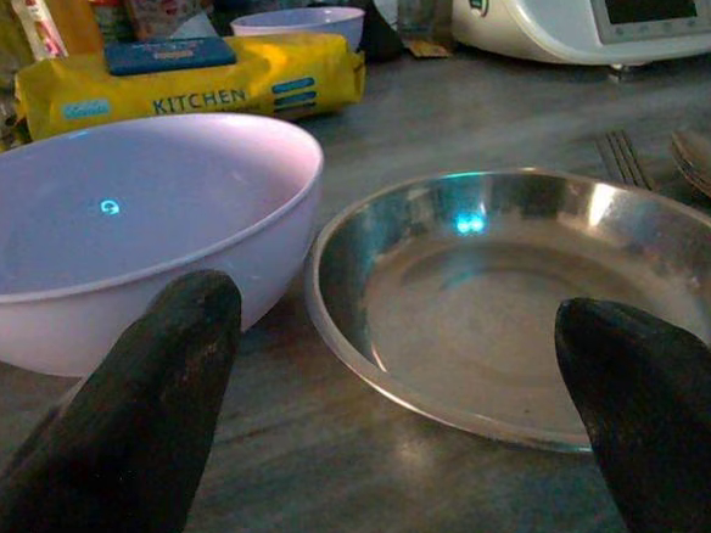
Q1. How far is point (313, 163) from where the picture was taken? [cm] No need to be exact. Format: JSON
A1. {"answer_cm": 18}

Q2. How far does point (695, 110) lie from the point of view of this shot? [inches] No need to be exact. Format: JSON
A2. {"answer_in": 14}

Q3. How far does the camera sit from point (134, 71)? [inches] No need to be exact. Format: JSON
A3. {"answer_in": 13}

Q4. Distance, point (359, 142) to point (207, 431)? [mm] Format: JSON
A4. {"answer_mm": 272}

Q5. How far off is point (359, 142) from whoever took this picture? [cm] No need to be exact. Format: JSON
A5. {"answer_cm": 33}

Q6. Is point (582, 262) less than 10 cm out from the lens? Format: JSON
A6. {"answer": false}

